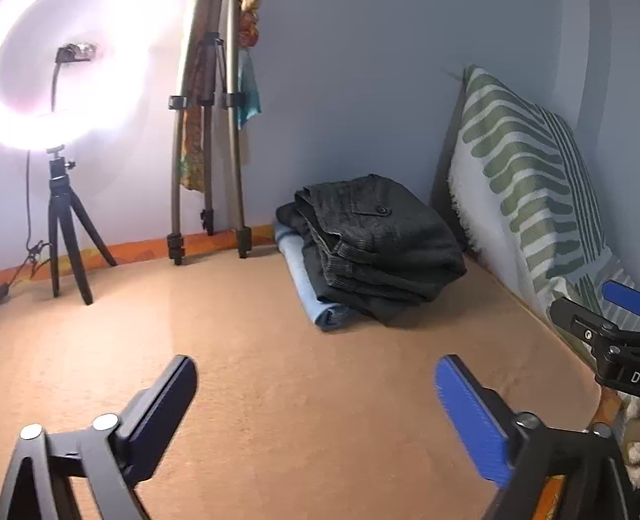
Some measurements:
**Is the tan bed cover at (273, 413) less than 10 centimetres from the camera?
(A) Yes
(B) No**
B

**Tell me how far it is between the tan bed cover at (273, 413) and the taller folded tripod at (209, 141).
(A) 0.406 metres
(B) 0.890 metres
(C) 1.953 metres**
A

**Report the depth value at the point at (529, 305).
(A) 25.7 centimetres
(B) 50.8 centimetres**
B

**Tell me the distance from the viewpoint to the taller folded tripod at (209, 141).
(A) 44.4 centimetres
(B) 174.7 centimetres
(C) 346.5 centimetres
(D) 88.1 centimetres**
A

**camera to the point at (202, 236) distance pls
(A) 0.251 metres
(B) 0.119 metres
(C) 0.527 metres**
C

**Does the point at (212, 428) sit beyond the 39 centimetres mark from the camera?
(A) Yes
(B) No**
B

